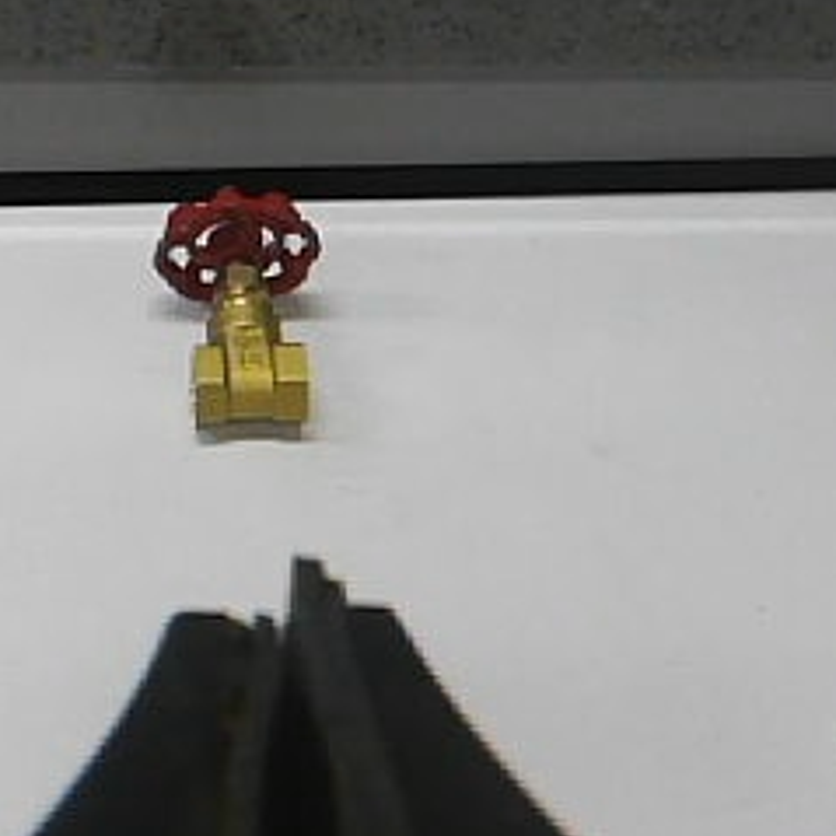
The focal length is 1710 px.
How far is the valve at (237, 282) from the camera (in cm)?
54.2
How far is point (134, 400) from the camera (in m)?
0.52
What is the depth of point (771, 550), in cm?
48.2
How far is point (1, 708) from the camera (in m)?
0.43
